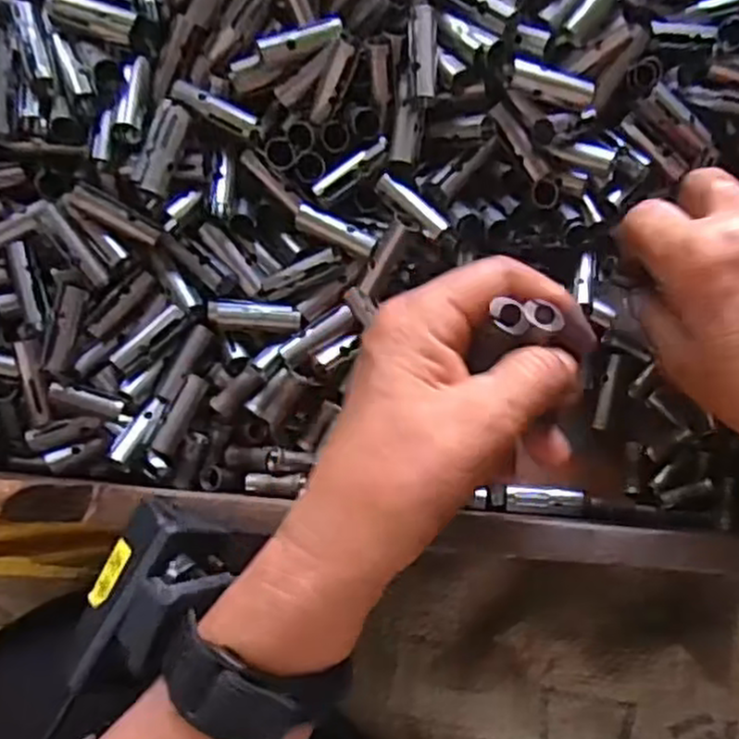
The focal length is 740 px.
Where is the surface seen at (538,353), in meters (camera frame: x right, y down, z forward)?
(0.058, -0.005, 0.248)

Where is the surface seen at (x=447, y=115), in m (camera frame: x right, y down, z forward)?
(0.035, -0.109, 0.331)

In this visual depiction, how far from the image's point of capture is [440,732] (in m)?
0.335

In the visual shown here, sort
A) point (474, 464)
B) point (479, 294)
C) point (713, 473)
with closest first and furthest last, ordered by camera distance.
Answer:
point (474, 464)
point (479, 294)
point (713, 473)

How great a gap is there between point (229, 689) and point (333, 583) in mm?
48

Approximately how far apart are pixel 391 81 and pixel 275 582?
0.700 feet

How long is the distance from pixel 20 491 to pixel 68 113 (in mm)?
156

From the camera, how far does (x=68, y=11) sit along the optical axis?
33.5 centimetres

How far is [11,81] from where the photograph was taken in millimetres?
338

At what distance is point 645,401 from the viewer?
340mm

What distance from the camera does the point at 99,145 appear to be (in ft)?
1.095

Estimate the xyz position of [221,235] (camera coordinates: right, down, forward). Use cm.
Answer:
(-6.4, -5.8, 34.6)

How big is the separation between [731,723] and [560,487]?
0.135 metres

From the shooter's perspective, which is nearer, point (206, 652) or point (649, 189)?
point (206, 652)

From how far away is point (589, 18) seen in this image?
31.6cm

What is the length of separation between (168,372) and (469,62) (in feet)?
0.611

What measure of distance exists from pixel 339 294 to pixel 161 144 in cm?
9.3

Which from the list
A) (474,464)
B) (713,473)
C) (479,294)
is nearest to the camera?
(474,464)

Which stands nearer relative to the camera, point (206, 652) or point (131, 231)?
point (206, 652)

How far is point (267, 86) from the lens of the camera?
0.341 meters

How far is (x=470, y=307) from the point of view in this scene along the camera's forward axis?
0.252 metres

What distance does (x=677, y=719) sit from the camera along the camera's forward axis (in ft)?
1.044

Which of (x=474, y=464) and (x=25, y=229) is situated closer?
(x=474, y=464)
